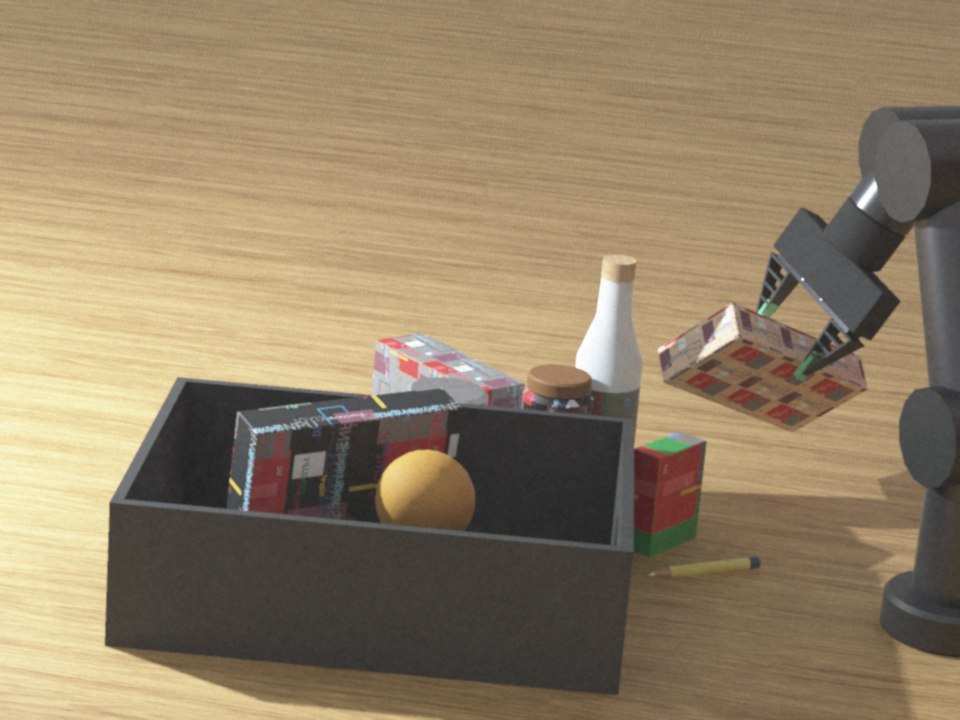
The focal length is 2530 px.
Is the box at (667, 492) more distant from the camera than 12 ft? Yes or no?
No.

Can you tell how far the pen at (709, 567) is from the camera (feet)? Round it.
7

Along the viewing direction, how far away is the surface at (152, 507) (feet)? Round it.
6

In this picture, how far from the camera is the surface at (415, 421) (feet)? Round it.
7

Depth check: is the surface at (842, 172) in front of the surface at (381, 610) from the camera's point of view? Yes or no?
No.

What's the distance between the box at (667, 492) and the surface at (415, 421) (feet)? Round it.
1

